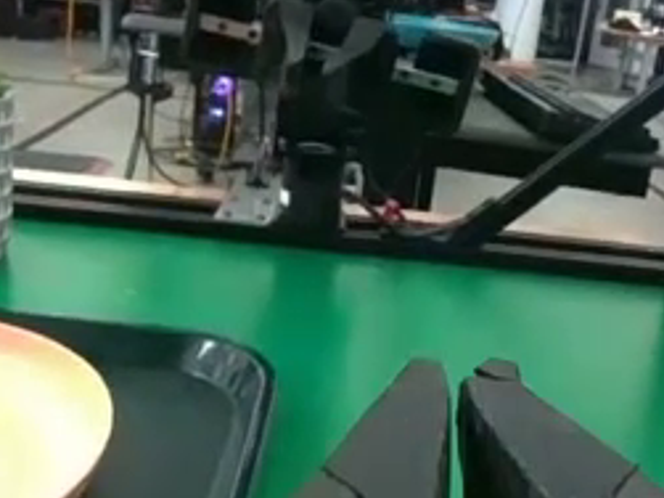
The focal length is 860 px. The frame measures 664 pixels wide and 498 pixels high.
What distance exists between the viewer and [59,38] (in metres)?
5.550

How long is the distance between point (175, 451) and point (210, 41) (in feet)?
0.856

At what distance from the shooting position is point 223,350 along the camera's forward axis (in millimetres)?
556

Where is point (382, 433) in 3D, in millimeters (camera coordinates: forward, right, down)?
(81, 5, 17)

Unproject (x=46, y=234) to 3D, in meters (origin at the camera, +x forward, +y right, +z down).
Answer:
(0.805, -0.263, -0.013)

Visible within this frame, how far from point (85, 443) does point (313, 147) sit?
0.415 meters

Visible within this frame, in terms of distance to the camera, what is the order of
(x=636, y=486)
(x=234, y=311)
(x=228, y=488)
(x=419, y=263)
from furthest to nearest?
(x=419, y=263) → (x=234, y=311) → (x=228, y=488) → (x=636, y=486)

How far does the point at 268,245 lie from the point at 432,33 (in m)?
0.364

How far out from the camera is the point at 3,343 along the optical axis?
0.496 meters

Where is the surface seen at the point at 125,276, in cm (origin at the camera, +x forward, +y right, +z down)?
(72.9, -17.2, 2.4)

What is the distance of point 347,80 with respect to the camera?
1.647ft

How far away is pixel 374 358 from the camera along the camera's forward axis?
0.623m

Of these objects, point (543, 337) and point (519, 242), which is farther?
point (519, 242)

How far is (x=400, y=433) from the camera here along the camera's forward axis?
8.2 cm

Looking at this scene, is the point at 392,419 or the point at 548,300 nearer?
the point at 392,419

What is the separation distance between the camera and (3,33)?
551.4 cm

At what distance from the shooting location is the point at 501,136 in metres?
1.378

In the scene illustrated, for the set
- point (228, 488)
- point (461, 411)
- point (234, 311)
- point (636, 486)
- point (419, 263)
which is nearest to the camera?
point (636, 486)

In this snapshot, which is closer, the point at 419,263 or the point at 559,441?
the point at 559,441

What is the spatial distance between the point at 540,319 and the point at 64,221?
468mm

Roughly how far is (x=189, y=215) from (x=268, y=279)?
0.151m

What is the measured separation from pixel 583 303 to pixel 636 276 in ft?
0.413

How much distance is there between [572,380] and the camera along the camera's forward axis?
2.056 ft
